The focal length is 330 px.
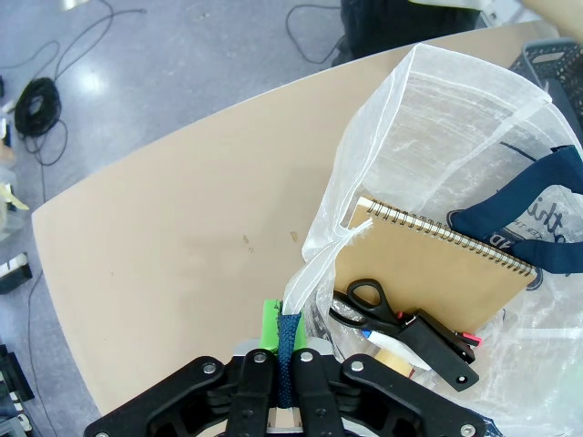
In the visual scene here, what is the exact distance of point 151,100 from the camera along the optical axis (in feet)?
4.47

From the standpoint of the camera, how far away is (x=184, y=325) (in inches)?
15.20

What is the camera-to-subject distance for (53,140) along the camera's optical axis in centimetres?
138.7

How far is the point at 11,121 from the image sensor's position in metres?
1.42

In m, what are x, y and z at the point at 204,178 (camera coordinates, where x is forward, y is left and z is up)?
(0.402, 0.099, 0.058)

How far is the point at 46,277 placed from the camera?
40.5 cm

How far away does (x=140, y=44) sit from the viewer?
1.40 metres

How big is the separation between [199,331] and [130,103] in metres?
1.36

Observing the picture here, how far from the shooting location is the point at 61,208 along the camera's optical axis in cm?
40.9

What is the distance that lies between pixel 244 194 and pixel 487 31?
0.49 meters

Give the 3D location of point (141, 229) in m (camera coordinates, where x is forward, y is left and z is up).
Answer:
(0.399, 0.183, -0.006)

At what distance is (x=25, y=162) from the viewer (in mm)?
1391

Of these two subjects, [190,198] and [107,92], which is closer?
[190,198]

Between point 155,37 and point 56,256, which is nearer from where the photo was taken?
point 56,256

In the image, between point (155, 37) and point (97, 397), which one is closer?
point (97, 397)

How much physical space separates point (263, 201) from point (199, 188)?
8.3cm

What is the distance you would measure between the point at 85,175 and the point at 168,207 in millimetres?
1264
